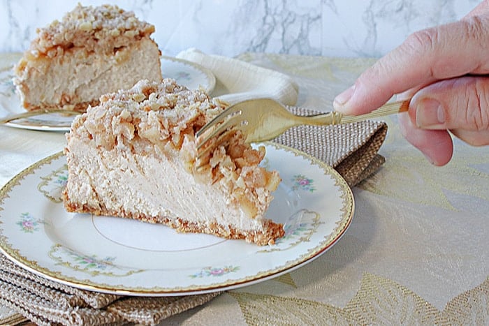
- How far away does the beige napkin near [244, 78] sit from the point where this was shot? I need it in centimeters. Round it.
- 75 cm.
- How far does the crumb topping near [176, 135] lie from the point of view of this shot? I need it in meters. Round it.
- The depth is 0.47 m.
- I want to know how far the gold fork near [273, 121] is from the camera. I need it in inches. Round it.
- Around 19 in.
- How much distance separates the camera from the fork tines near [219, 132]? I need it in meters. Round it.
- 0.46 m, roughly.
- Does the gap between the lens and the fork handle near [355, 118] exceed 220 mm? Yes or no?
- Yes
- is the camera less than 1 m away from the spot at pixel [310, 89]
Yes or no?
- Yes
